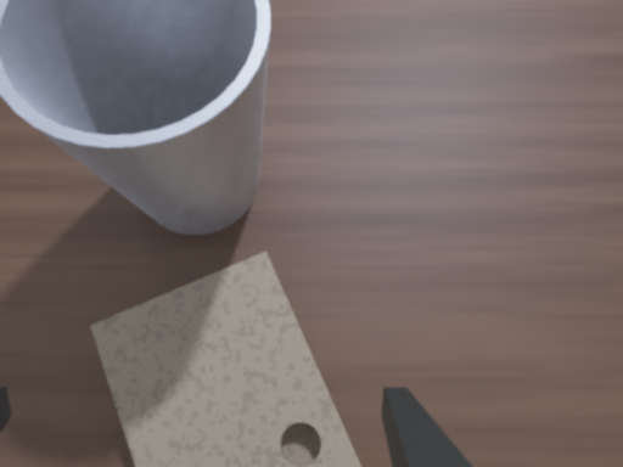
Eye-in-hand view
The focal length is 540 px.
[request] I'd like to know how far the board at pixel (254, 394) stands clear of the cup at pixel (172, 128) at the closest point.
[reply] 0.016 metres
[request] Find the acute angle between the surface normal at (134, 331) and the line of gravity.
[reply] 0°
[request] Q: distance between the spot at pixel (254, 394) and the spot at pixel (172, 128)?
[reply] 0.093 metres
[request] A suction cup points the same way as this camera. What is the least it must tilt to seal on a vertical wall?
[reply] 71°
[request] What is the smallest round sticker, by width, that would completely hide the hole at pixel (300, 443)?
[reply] 0.013 metres
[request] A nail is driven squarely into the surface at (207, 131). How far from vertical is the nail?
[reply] 84°
